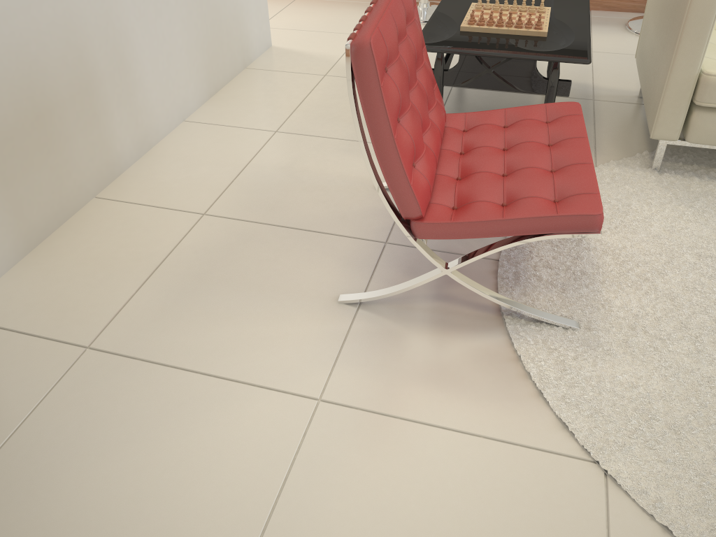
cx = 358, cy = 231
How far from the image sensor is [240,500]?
4.51ft

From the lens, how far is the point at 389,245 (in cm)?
212

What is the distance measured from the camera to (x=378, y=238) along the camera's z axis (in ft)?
7.08

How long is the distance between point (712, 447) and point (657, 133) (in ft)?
4.25

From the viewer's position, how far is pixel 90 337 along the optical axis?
180 cm

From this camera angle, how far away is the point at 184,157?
2664 mm

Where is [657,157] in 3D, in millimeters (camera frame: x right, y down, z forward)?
(1179, -292, 2435)

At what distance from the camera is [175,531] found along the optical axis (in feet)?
4.33

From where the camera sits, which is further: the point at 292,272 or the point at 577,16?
the point at 577,16

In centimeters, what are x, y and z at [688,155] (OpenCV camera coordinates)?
(137, -32, 256)

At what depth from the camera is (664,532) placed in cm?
129

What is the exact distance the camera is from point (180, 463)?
1.45 metres

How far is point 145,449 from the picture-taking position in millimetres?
1485

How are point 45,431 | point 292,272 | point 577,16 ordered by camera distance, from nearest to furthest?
point 45,431
point 292,272
point 577,16

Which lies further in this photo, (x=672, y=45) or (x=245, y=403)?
(x=672, y=45)

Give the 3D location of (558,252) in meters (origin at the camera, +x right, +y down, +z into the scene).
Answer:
(0.66, 0.07, 2.05)

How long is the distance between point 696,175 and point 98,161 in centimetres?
234

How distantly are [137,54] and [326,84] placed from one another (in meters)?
1.04

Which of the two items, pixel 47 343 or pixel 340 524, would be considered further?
pixel 47 343

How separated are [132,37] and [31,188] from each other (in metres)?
0.78

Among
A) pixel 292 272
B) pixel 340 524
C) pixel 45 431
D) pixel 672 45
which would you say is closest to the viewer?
pixel 340 524

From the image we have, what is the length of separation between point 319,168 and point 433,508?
5.00ft

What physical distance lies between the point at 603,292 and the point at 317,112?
1651 millimetres
